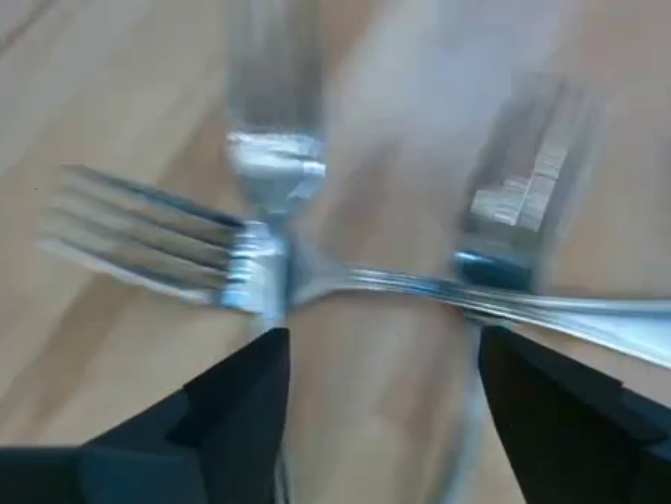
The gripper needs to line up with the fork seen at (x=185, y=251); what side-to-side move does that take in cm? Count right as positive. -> -5.9
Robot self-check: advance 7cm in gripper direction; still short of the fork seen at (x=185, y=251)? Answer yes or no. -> No
